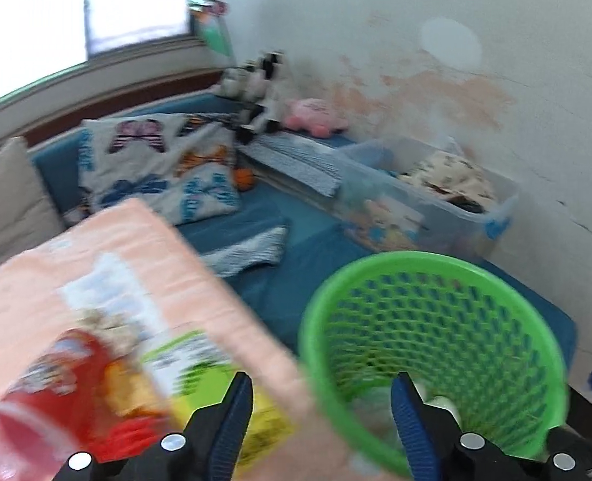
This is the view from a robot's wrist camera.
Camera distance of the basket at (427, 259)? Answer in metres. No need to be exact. about 0.36 m
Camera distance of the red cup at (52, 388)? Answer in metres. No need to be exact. about 0.15 m
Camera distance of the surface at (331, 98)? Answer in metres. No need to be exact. about 1.16 m
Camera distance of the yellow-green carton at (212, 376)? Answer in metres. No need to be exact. about 0.19 m
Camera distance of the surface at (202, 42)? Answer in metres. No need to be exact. about 1.72 m
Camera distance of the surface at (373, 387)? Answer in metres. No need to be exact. about 0.46 m
